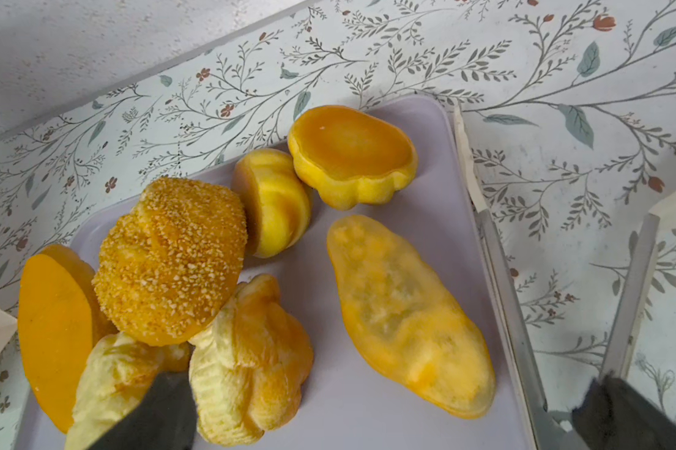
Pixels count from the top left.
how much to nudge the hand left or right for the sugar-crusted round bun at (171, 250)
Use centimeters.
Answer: 12 cm left.
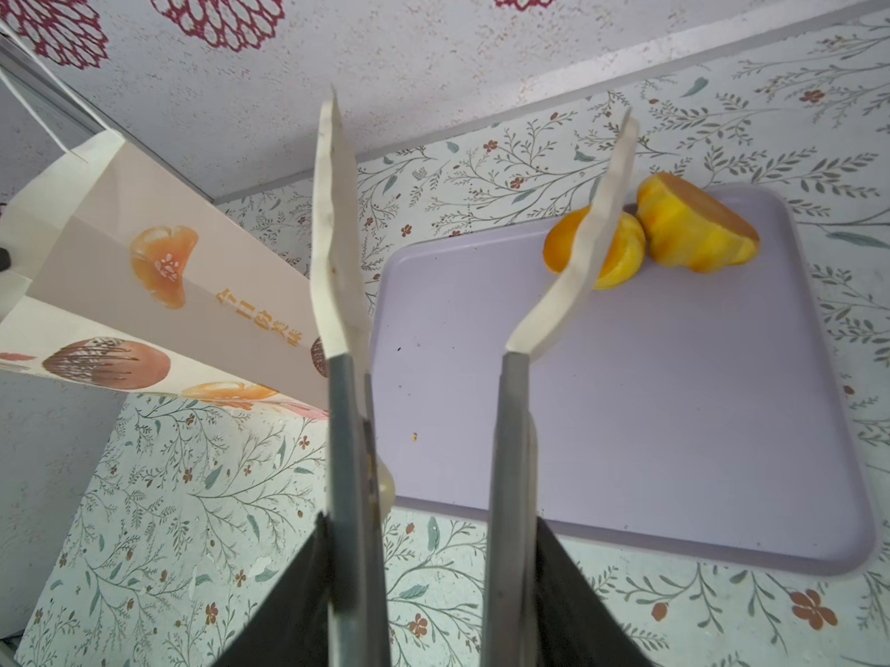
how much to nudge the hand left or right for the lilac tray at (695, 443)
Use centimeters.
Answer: 19 cm right.
